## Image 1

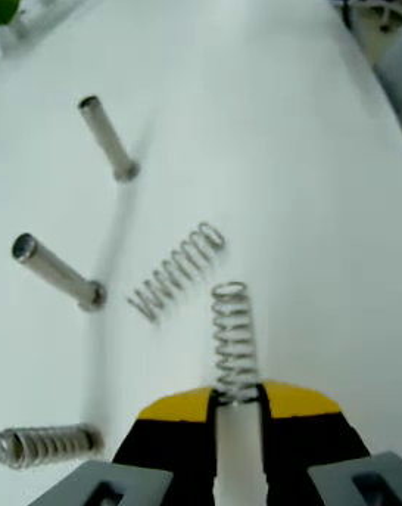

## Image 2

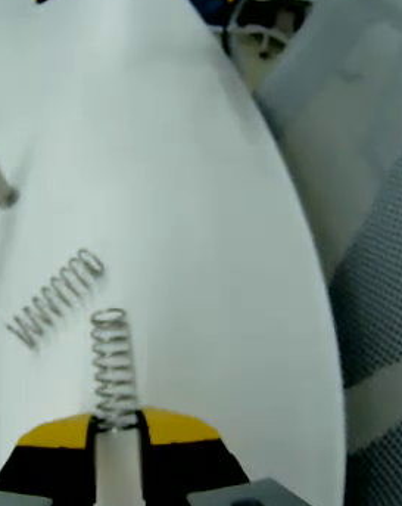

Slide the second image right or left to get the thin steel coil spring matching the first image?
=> right
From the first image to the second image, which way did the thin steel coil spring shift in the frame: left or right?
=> left
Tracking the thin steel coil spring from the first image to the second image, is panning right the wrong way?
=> yes
